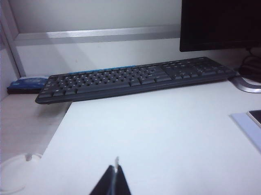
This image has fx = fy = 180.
**Distance of the surface at (157, 34) relative to the keyboard seen at (134, 77)? A rough figure will do.**
~19 cm

**What distance separates the keyboard seen at (134, 77) from the camera? A rough figure will do.**
~43 cm

**Where along the depth axis is the surface at (93, 84), counting from the camera? A rough figure will do.**
~41 cm

**Measure how far the surface at (177, 160) and the surface at (93, 84) are from each other. A rough figure will do.**
~25 cm

**How far away from the viewer does the surface at (157, 34) sit? A rough figure will do.**
~55 cm

**What's the 3D distance the surface at (129, 34) to the surface at (120, 83)? A rough figure will do.**
~21 cm

**What is the true 3D distance from the surface at (93, 7) to the surface at (200, 20)? A rough figure will do.**
~32 cm

**how about the surface at (177, 160), is it farther than 40 cm from the camera
(Y/N)**
N

